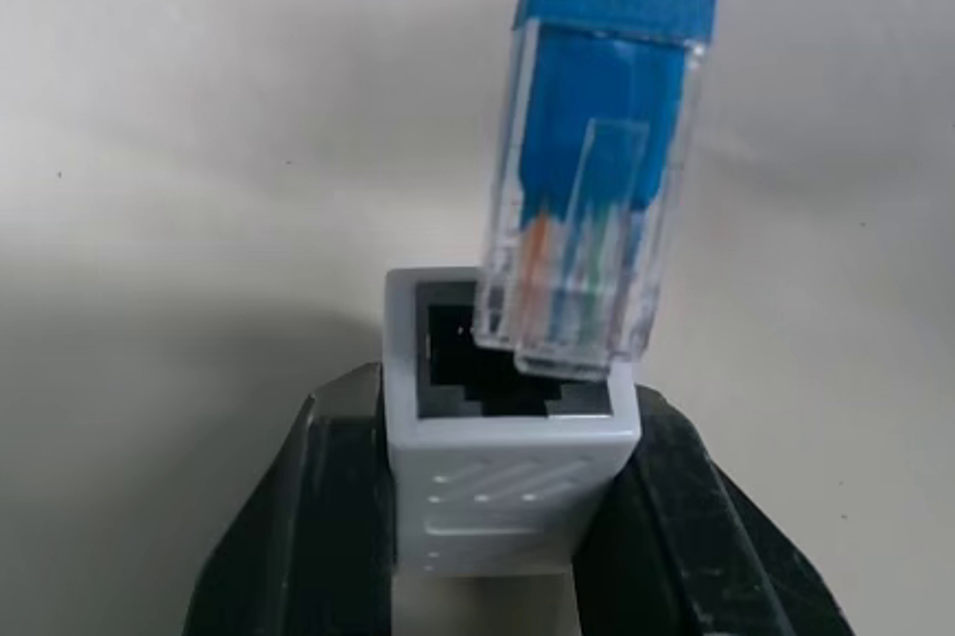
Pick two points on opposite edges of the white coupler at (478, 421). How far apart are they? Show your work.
Real size ~ 2.1 cm
Opposite edges: (385, 421), (639, 421)
Size in the image = 639 - 385 = 254 px
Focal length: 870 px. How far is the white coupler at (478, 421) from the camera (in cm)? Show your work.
Distance = focal length * real size / size in the image = 870 * 2.1 / 254 = 7.2 cm
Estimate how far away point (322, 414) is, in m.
0.082
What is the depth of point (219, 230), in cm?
11.6
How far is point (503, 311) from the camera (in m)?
0.064
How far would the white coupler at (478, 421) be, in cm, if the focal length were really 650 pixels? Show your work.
Distance = focal length * real size / size in the image = 650 * 2.1 / 254 = 5.4 cm
